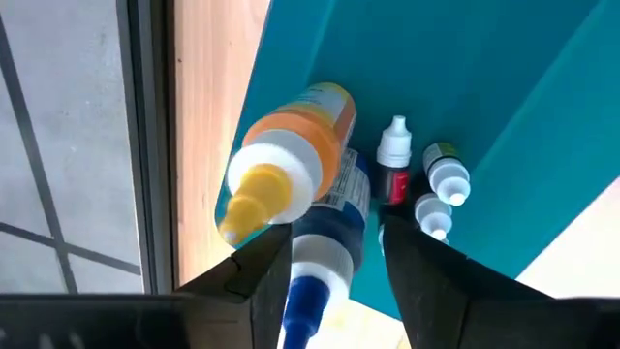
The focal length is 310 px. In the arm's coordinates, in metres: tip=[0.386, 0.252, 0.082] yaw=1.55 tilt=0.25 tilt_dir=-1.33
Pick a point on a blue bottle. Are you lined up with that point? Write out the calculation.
Blue bottle: at (324, 257)
Going straight down, the gripper lands at: (348, 209)
Offset right in the picture: about -0.004 m
Offset up in the picture: about -0.005 m
Picture right, in the arm's axes = (cos(yaw), sin(yaw)) = (cos(1.55), sin(1.55)) = (0.021, 1.000)
Picture up, in the arm's axes = (-sin(yaw), cos(yaw)) = (-1.000, 0.021)
Move = offset right * picture right + offset up * picture up = -0.004 * (0.021, 1.000) + (-0.005) * (-1.000, 0.021) = (0.005, -0.004) m
New position = tip + move = (0.386, 0.252) + (0.005, -0.004) = (0.391, 0.248) m
Length of the move = sqrt(0.005^2 + (-0.004)^2) = 0.006 m
Lined up (within 0.02 m)? 0.006 < 0.02, so yes
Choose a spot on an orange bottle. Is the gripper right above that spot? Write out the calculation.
Orange bottle: at (296, 159)
Going straight down, the gripper lands at: (348, 209)
Offset right in the picture: about -0.013 m
Offset up in the picture: about 0.031 m
Picture right, in the arm's axes = (cos(yaw), sin(yaw)) = (cos(1.55), sin(1.55)) = (0.021, 1.000)
Picture up, in the arm's axes = (-sin(yaw), cos(yaw)) = (-1.000, 0.021)
Move = offset right * picture right + offset up * picture up = -0.013 * (0.021, 1.000) + 0.031 * (-1.000, 0.021) = (-0.031, -0.012) m
New position = tip + move = (0.386, 0.252) + (-0.031, -0.012) = (0.355, 0.240) m
Length of the move = sqrt((-0.031)^2 + (-0.012)^2) = 0.033 m
Lined up (within 0.02 m)? 0.033 >= 0.02, so no
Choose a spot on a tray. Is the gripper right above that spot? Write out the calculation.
Tray: at (466, 79)
Going straight down, the gripper lands at: (348, 209)
Offset right in the picture: about 0.048 m
Offset up in the picture: about 0.044 m
Picture right, in the arm's axes = (cos(yaw), sin(yaw)) = (cos(1.55), sin(1.55)) = (0.021, 1.000)
Picture up, in the arm's axes = (-sin(yaw), cos(yaw)) = (-1.000, 0.021)
Move = offset right * picture right + offset up * picture up = 0.048 * (0.021, 1.000) + 0.044 * (-1.000, 0.021) = (-0.043, 0.049) m
New position = tip + move = (0.386, 0.252) + (-0.043, 0.049) = (0.343, 0.301) m
Length of the move = sqrt((-0.043)^2 + 0.049^2) = 0.065 m
Lined up (within 0.02 m)? 0.065 >= 0.02, so no
